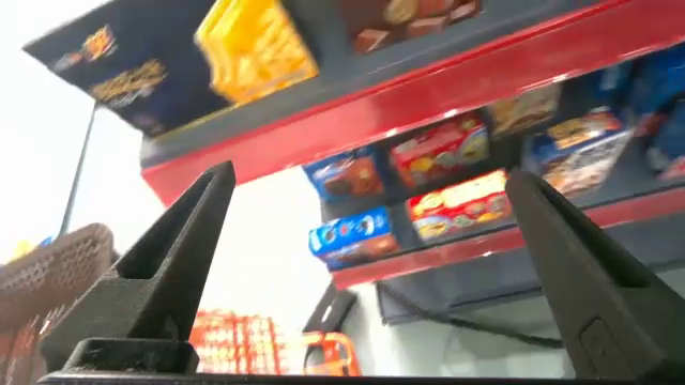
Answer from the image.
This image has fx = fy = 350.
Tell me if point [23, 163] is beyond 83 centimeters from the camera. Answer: Yes.
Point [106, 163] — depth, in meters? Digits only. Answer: 1.918
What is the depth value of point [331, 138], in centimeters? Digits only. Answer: 27.2
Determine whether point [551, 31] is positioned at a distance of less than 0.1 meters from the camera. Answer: No.
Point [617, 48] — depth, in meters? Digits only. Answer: 0.220
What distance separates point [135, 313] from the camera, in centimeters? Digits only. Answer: 7.0
